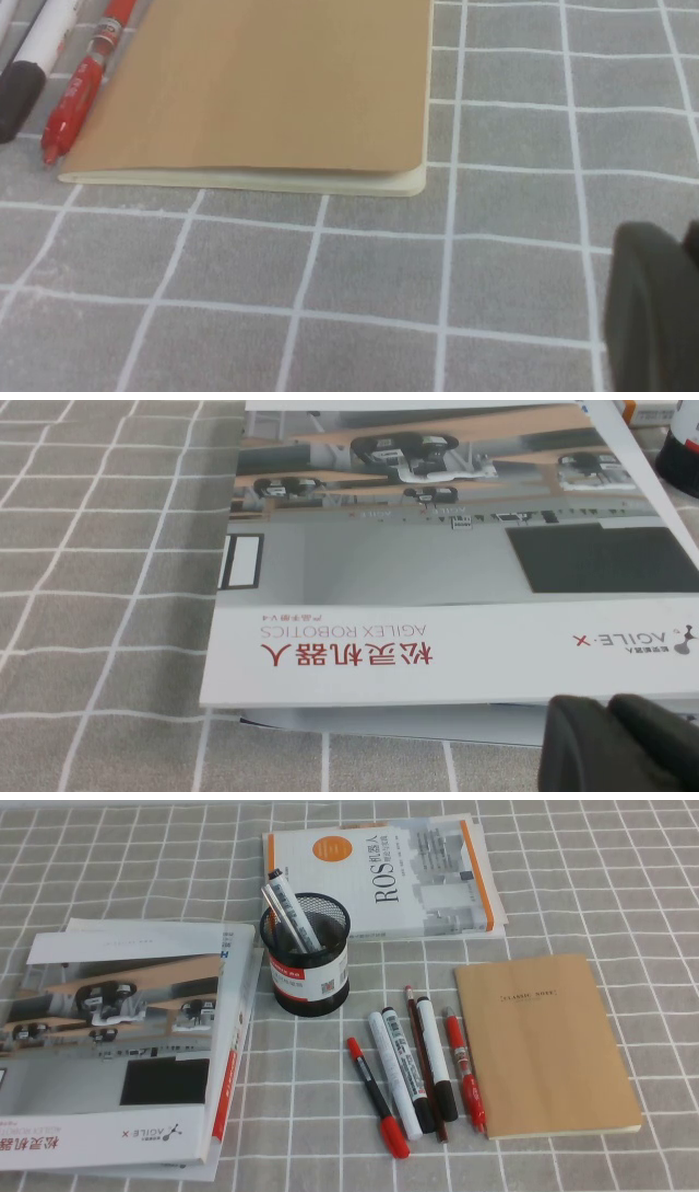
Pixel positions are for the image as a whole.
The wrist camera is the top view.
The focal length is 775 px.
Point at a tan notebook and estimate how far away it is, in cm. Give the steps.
Pixel: (270, 43)
Opposite edges: (133, 38), (431, 51)
Apparent size = sqrt((431 - 133)**2 + (51 - 38)**2) = 298 px
Actual size ~ 13.7 cm
Depth = focal length * actual size / apparent size = 775 * 13.7 / 298 = 35.6 cm
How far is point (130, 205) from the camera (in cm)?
29.2
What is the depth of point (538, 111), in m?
0.320
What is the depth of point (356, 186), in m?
0.289
